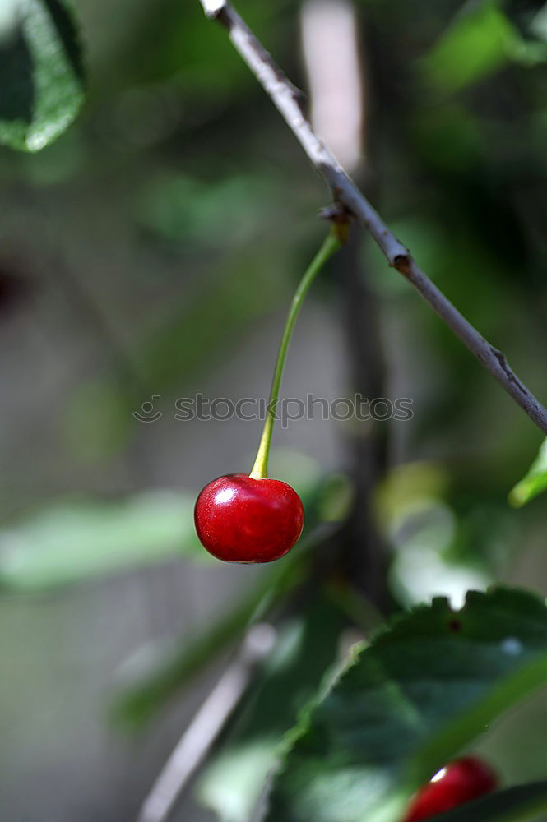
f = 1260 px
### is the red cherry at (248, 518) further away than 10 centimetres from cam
Yes.

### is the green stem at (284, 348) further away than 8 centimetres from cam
Yes.

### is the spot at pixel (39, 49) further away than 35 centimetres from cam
No.

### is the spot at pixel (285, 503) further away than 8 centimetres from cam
Yes.

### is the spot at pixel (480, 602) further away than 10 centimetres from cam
Yes.

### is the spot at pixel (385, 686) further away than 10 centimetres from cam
Yes.

